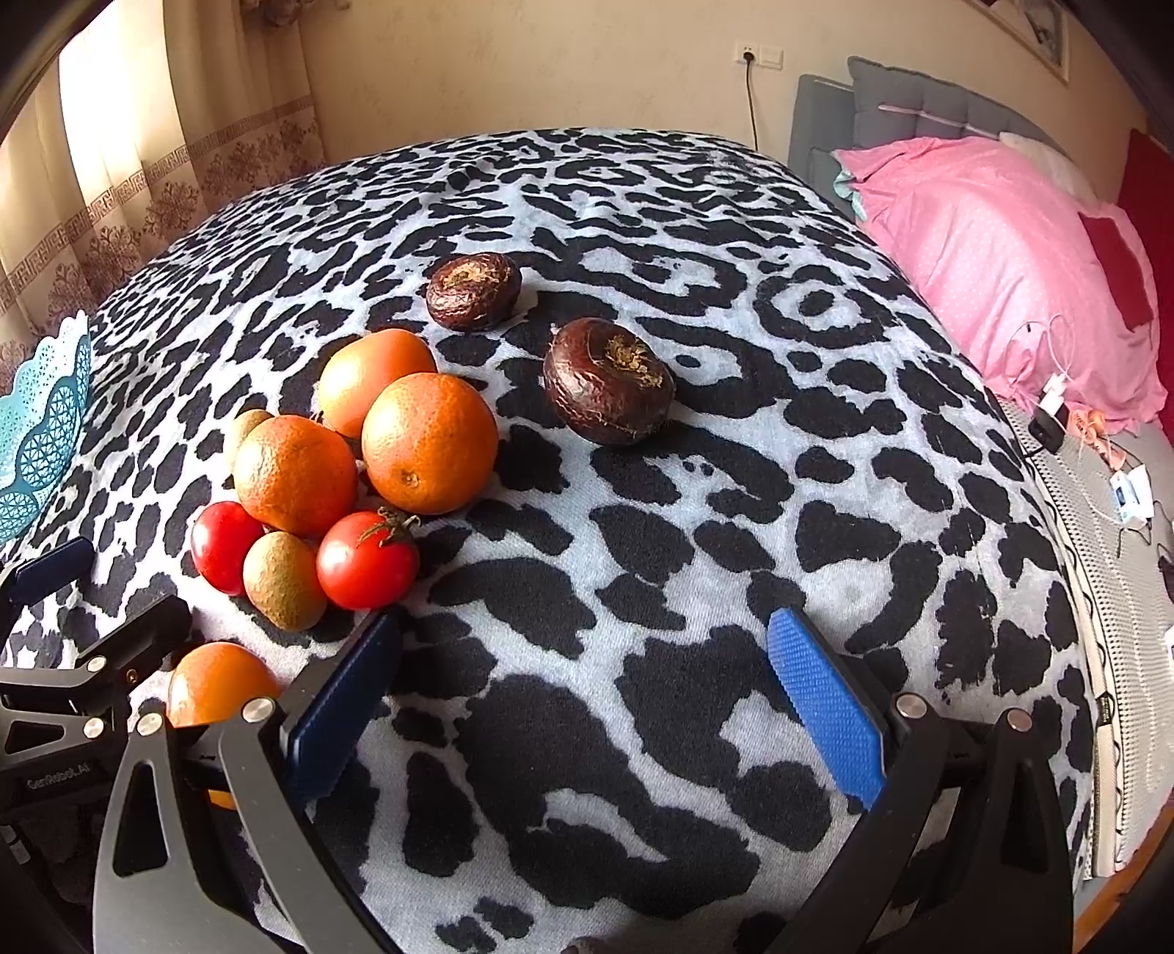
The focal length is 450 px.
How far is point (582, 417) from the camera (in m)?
0.12
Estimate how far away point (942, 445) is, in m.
0.14
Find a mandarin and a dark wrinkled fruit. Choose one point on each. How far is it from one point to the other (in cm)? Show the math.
Mandarin: pixel (430, 432), depth ≈ 10.8 cm
Dark wrinkled fruit: pixel (605, 382), depth ≈ 12.4 cm
Gap across the image ≈ 4.7 cm
Depth gap = 12.4 − 10.8 = 1.6 cm
Distance = √(gap across the image² + depth gap²) = √(4.7² + 1.6²) = 5.0 cm
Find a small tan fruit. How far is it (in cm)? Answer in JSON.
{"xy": [283, 588], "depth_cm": 9.7}
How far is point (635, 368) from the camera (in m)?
0.13
